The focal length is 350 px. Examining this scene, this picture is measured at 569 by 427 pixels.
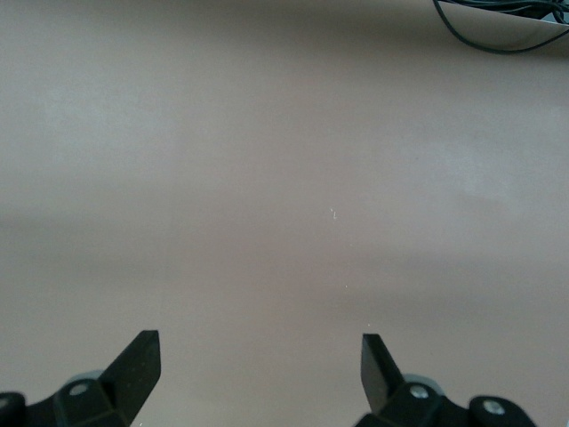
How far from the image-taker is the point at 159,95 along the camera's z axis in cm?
53.1

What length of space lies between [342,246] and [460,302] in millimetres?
232

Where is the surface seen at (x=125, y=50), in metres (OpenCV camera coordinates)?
(-0.246, -0.252, 0.522)

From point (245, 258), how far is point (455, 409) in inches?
18.72

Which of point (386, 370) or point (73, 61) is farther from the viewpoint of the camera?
point (73, 61)

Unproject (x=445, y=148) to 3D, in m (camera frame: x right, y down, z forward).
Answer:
(0.262, -0.110, 0.564)

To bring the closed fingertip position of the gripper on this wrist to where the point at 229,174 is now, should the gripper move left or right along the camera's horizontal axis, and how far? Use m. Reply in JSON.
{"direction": "left", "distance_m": 0.080}

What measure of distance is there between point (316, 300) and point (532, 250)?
0.384 m

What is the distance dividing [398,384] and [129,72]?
56.9cm

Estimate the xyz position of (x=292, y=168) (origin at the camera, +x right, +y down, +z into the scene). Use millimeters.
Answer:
(10, -74, 553)

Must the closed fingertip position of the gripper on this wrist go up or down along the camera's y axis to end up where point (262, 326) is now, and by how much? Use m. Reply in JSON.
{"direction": "down", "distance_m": 0.126}

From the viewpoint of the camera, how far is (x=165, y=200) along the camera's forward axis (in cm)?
54.7

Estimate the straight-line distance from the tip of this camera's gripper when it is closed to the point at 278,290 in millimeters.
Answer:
413

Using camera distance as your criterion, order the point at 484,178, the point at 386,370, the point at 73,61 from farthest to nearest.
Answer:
the point at 484,178 > the point at 73,61 > the point at 386,370

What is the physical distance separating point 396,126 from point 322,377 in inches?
17.34

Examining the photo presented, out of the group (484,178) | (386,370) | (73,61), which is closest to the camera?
(386,370)

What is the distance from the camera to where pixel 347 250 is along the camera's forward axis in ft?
1.876

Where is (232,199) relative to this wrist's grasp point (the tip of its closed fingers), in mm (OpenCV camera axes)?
(-76, -84, 389)

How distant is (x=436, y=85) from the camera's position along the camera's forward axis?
0.553 m

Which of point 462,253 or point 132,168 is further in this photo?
point 462,253

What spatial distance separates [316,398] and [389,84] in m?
0.543

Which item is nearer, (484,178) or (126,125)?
(126,125)

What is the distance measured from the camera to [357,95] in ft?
1.796

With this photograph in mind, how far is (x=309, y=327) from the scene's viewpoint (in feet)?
1.905

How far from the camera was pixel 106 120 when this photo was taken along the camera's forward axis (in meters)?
0.530

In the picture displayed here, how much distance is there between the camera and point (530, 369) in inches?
24.06

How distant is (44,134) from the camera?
1.728 ft
